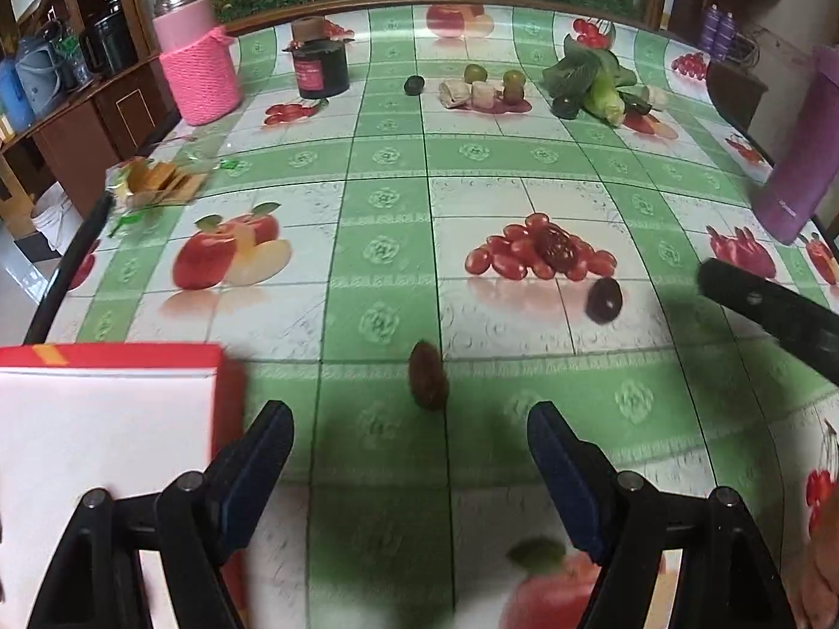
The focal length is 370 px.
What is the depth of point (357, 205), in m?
0.237
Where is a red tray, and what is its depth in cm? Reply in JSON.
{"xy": [95, 357], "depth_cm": 14.7}
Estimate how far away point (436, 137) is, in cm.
28.2
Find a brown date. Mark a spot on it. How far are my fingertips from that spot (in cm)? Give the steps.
Where the fingertips would meet: pixel (410, 403), depth ≈ 13.1 cm
Brown date: pixel (428, 384), depth ≈ 16.3 cm
Forward = object depth - fingertip depth = 16.3 - 13.1 = 3.2 cm
Right of the fingertips ≈ 0.8 cm
Down from the fingertips ≈ 0.0 cm
Distance = √(forward² + right² + down²) = √(3.2² + 0.8² + 0.0²) = 3.3 cm
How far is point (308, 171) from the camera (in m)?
0.262
